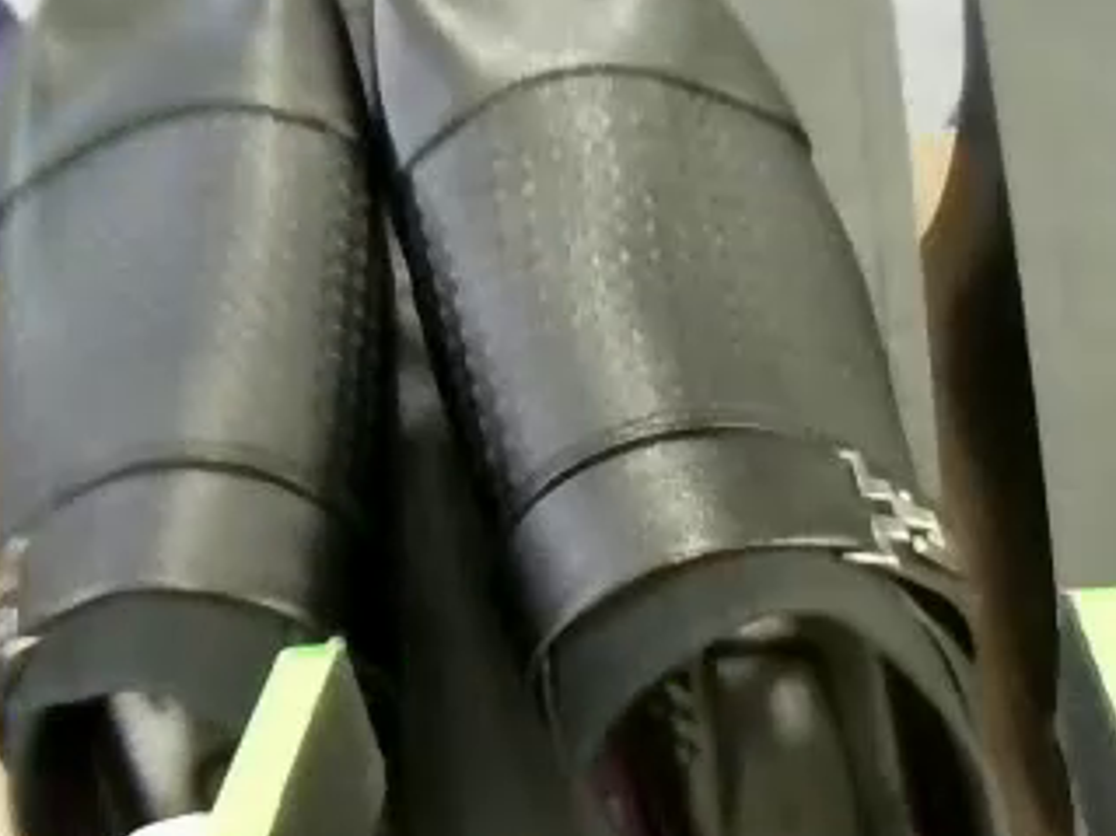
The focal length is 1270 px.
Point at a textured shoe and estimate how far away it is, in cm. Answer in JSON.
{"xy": [655, 341], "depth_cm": 21.1}
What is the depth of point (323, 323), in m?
0.220
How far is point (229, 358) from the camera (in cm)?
20.7
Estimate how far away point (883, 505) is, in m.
0.207
